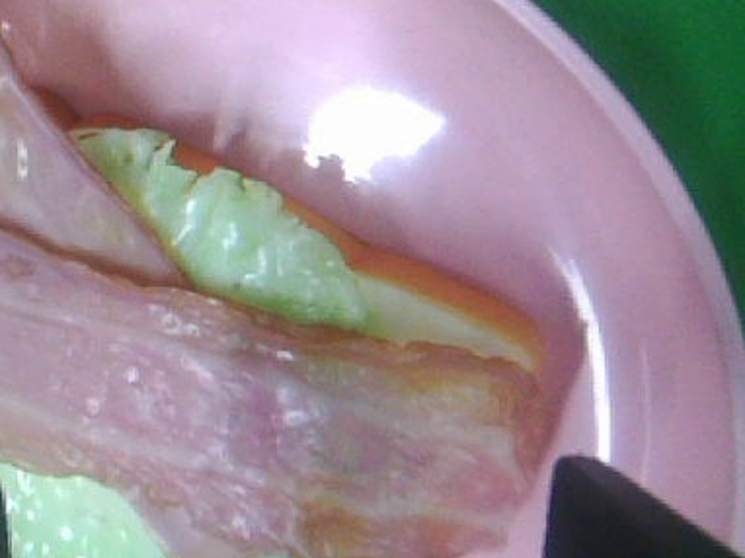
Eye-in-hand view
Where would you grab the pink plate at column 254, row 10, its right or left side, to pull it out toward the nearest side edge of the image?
Left
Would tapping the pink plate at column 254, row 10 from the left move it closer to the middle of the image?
Yes
